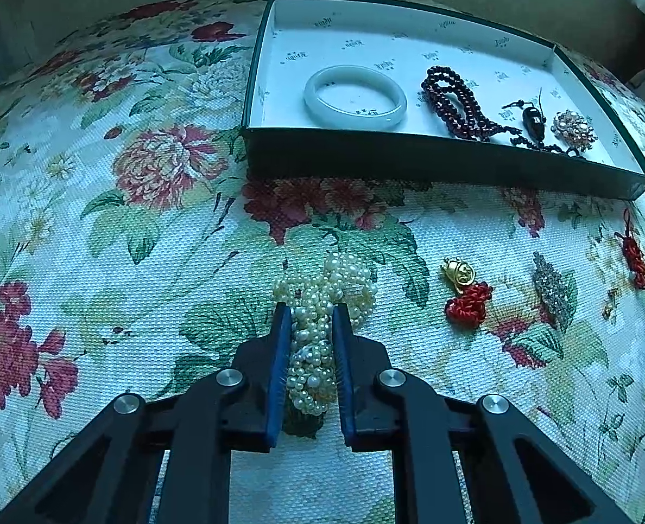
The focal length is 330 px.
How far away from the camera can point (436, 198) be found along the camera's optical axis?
0.580 ft

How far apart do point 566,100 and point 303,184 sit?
1.023 ft

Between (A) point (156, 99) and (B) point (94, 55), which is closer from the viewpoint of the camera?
(A) point (156, 99)

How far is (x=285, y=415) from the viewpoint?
12.2cm

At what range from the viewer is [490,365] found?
13.7cm

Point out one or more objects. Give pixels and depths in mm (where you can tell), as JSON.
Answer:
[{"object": "black pendant", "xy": [532, 118], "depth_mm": 207}, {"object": "dark green box", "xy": [421, 159], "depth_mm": 162}, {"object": "pale jade bangle", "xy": [354, 102]}, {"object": "red knot", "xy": [467, 289], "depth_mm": 147}, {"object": "gold brooch", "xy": [573, 129], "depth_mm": 209}, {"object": "silver brooch", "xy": [551, 286], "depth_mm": 149}]

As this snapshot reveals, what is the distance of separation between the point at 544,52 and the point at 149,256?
437mm

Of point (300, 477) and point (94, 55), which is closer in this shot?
point (300, 477)

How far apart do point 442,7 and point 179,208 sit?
0.443 metres

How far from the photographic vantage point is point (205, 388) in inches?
2.78

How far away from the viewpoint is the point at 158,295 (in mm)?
139

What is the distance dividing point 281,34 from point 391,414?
0.302m

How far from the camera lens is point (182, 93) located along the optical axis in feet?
0.670

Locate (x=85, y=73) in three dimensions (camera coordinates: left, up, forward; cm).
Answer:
(22.5, 17.3, 22.0)

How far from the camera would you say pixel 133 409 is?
0.061 metres

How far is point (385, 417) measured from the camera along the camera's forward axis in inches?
2.70

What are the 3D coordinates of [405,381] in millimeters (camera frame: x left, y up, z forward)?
(-20, -29, 75)

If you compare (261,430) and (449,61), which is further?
(449,61)
